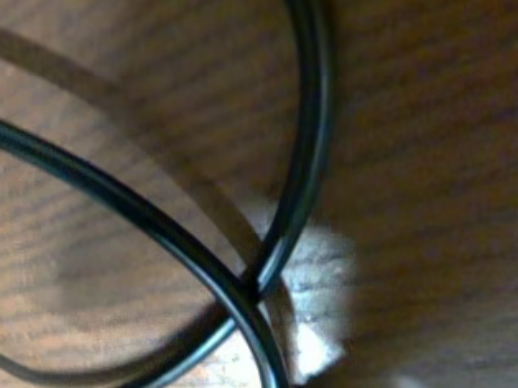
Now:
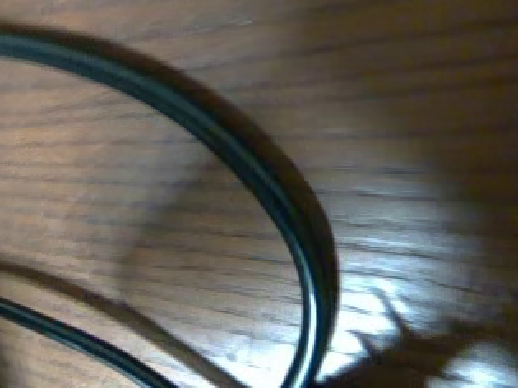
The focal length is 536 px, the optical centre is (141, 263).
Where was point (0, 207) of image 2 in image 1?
out of view
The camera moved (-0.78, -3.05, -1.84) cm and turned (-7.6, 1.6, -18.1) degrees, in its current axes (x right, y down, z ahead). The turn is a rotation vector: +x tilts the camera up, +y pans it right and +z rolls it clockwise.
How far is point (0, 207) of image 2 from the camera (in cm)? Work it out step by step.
In image 1: out of view, so can't triangulate
Depth by eye ≈ 11.9 cm
